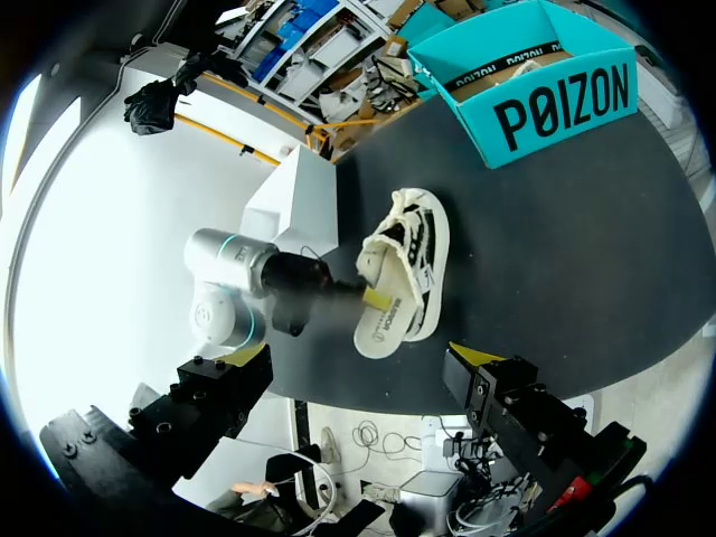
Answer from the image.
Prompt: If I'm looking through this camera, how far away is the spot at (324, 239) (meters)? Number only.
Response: 0.548

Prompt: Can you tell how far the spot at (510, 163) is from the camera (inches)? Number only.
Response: 12.4

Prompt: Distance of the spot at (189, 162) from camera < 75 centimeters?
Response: no

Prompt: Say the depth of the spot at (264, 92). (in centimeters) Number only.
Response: 166.5

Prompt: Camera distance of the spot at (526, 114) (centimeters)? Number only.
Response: 22.0

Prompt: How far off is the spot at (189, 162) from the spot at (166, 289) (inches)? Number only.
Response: 39.5

